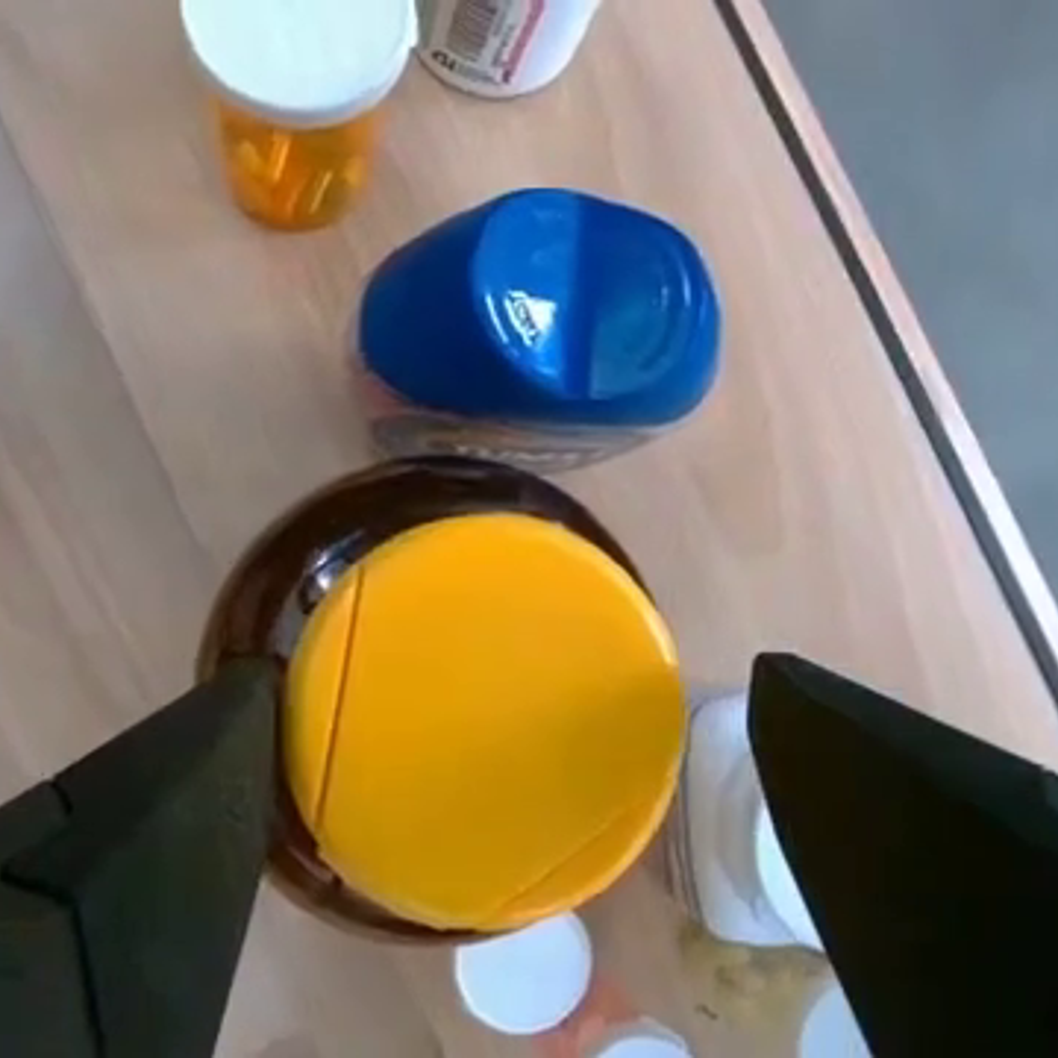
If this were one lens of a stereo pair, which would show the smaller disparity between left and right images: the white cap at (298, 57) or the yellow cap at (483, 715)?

the white cap

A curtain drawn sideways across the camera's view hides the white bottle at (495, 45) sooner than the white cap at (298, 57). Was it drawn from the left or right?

right

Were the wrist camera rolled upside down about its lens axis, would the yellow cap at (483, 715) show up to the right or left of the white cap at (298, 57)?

left

